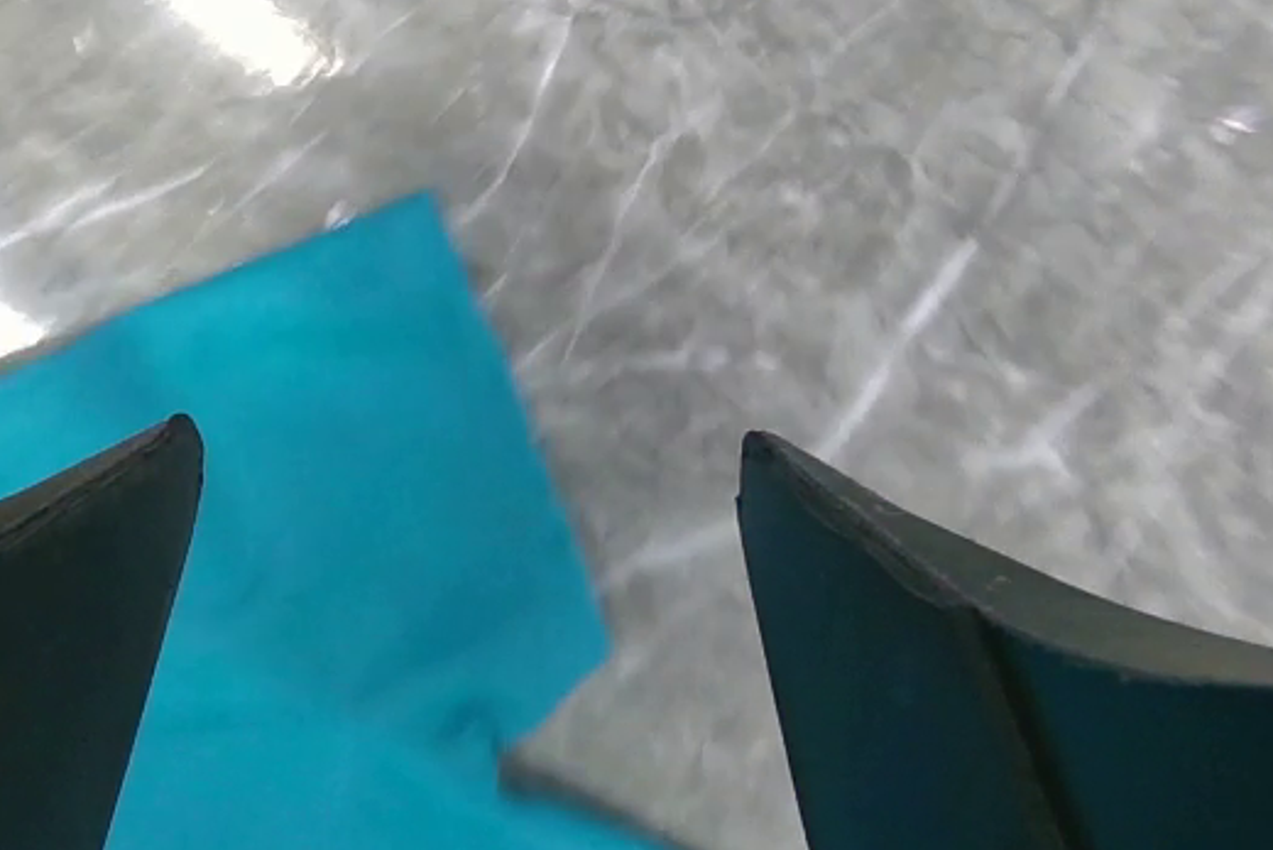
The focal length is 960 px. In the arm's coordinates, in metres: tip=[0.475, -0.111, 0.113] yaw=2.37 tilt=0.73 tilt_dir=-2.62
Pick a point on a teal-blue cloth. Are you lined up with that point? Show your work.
Teal-blue cloth: at (385, 611)
Spot straight below the gripper: (392, 339)
Error right in the picture ≈ -0.003 m
Error up in the picture ≈ -0.073 m
Picture right, in the arm's axes = (cos(yaw), sin(yaw)) = (cos(2.37), sin(2.37)) = (-0.717, 0.697)
Picture up, in the arm's axes = (-sin(yaw), cos(yaw)) = (-0.697, -0.717)
Move = error right × picture right + error up × picture up = -0.003 × (-0.717, 0.697) + (-0.073) × (-0.697, -0.717) = (0.053, 0.050) m
New position = tip + move = (0.475, -0.111) + (0.053, 0.050) = (0.528, -0.061) m
Distance to move = √(0.053² + 0.050²) = 0.073 m
Lined up (within 0.02 m)? 0.073 ≥ 0.02, so no
